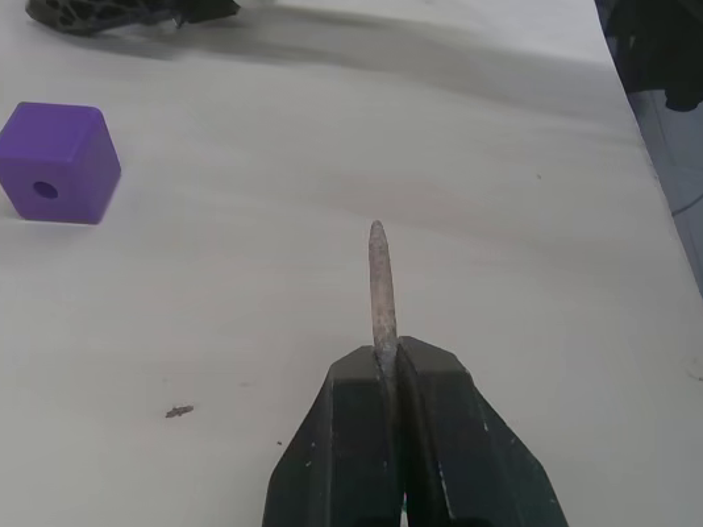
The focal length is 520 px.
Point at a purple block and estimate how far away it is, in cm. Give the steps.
Pixel: (53, 158)
Edge pixels: (50, 221), (57, 104)
Span in pixels = √((57 − 50)² + (221 − 104)²) = 117 px
Actual span ≈ 3.9 cm
Depth = focal length × actual span ÷ span in pixels = 520 × 3.9 ÷ 117 = 17.3 cm
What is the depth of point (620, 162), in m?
0.222
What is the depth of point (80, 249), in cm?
17.3
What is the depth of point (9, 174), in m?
0.163
